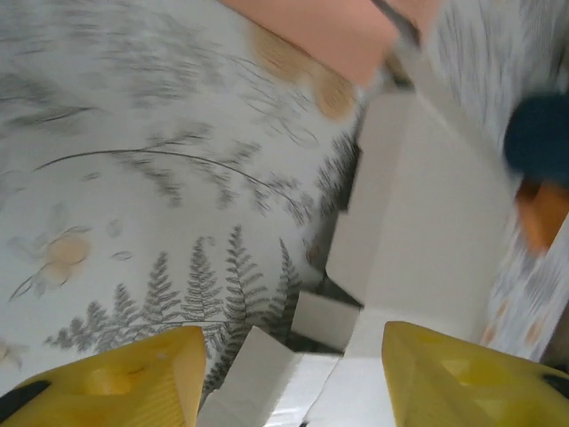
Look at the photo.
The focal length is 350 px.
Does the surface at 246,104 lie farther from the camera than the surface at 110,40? Yes
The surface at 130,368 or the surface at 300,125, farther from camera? The surface at 300,125
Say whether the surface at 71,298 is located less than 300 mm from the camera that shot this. Yes
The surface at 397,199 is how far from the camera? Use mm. 198 mm
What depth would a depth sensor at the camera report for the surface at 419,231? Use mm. 219 mm
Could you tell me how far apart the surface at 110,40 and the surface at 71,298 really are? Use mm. 97 mm
